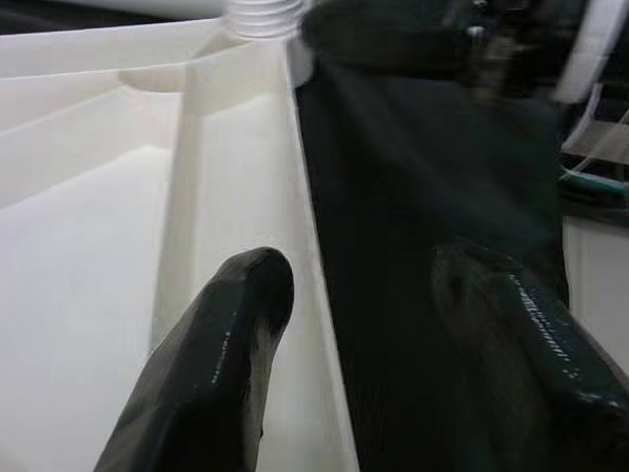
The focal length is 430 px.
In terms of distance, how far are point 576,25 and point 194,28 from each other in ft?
0.609

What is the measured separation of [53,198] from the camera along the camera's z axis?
0.205 metres

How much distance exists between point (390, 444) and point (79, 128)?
20.3 centimetres

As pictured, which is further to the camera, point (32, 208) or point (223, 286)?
point (32, 208)

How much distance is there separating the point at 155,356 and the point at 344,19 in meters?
0.137

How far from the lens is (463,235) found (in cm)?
19.4

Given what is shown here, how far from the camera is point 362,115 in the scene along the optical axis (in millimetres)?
252

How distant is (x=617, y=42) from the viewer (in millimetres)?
137

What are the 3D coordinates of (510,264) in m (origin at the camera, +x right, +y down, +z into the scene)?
(0.036, 0.005, 0.078)

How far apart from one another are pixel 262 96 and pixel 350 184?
81 millimetres

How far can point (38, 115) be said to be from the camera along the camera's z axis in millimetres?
215

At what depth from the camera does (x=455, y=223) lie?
0.199 m

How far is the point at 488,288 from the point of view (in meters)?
0.074

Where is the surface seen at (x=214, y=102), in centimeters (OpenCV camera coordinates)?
(-5.6, -7.5, 24.2)

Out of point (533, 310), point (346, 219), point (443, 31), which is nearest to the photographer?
point (533, 310)

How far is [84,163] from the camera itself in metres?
0.216

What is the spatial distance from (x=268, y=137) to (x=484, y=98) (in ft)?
0.381

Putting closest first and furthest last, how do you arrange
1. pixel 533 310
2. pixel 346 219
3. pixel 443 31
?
pixel 533 310
pixel 443 31
pixel 346 219

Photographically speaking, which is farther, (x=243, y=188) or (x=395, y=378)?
(x=243, y=188)

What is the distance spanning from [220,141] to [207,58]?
1.82 inches

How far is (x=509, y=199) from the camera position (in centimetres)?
20.8

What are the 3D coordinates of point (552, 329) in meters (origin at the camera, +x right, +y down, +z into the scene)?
(0.035, 0.014, 0.063)

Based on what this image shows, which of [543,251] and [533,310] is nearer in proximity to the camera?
[533,310]
